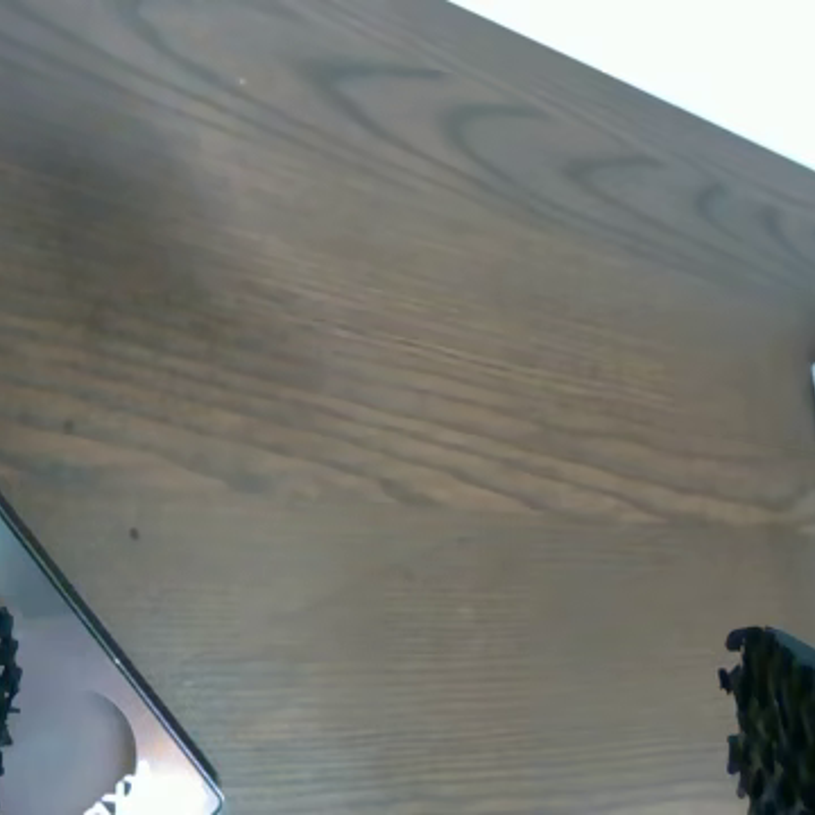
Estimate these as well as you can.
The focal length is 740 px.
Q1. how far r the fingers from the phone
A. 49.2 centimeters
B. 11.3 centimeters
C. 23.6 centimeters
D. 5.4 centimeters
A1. C. 23.6 centimeters

